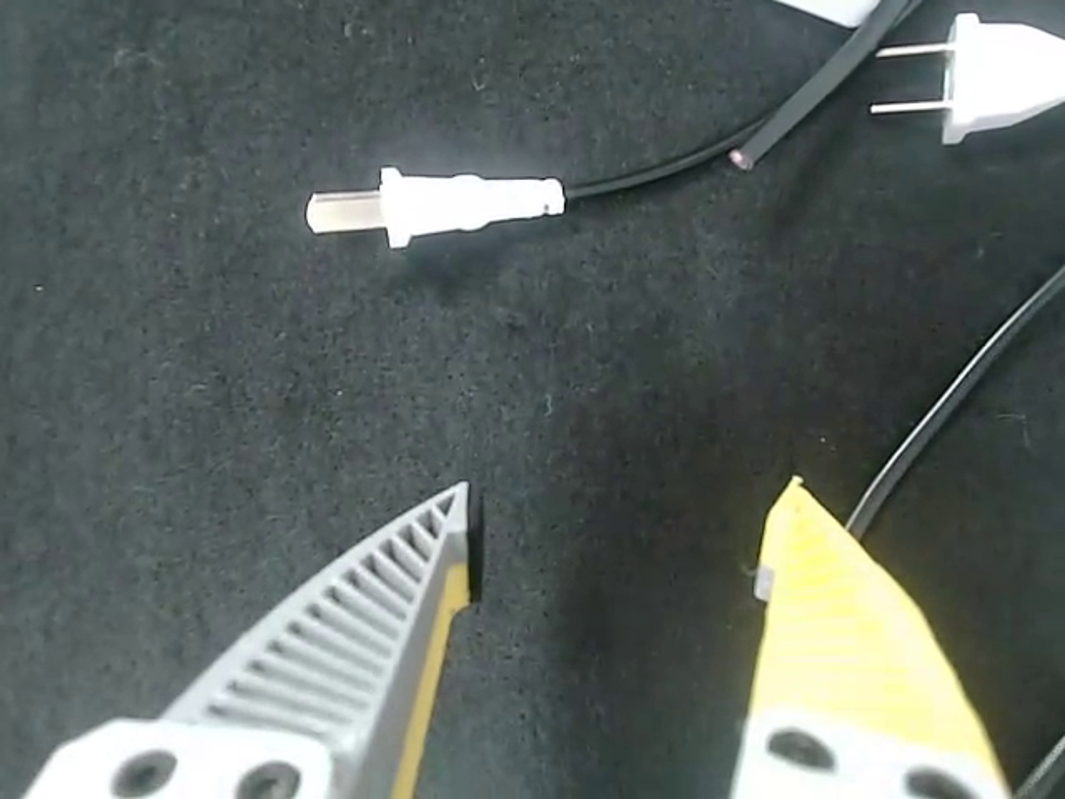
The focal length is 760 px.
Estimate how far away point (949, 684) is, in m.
0.083
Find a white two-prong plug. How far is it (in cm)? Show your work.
Position in the image: (435, 203)
Edges: (309, 202), (531, 217)
Size in pixels = sqrt((531 - 309)^2 + (217 - 202)^2) = 223 px
Physical size ≈ 4.8 cm
Distance from the camera = focal length * physical size / size in pixels = 760 * 4.8 / 223 = 16.4 cm
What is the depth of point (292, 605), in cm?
9.5
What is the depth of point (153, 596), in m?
0.165
